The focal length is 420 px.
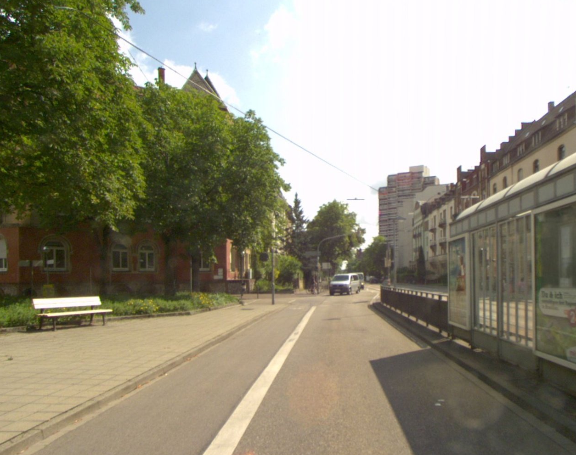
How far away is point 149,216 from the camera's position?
18.8 m

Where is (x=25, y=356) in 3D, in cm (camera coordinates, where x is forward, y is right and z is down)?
(879, -525, 263)

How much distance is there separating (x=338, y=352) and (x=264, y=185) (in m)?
12.1

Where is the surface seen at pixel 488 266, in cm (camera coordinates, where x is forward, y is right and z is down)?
(667, 336, 64)

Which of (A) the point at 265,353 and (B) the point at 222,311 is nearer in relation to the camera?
(A) the point at 265,353

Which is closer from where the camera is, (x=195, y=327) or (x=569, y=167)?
(x=569, y=167)

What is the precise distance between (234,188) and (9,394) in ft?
50.8

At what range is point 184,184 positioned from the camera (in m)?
20.4

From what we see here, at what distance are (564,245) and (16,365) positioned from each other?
8.97 metres

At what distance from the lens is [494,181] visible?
56.1 meters

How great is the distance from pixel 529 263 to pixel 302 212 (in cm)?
5126

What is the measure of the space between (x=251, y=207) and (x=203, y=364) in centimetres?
1283

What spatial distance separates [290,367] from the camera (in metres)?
7.58

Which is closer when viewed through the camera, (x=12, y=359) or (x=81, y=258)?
(x=12, y=359)

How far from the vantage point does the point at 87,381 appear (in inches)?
265

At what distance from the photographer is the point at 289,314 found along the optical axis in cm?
1973

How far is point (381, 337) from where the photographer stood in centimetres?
1065

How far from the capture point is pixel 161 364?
807cm

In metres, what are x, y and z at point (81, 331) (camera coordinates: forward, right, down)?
(12.31, -5.79, 3.02)

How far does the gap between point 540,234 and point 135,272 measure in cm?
3398

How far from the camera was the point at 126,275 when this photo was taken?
3457 centimetres

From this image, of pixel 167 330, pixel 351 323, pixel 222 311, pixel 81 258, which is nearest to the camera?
pixel 167 330

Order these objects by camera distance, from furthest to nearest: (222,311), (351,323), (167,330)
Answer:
1. (222,311)
2. (351,323)
3. (167,330)
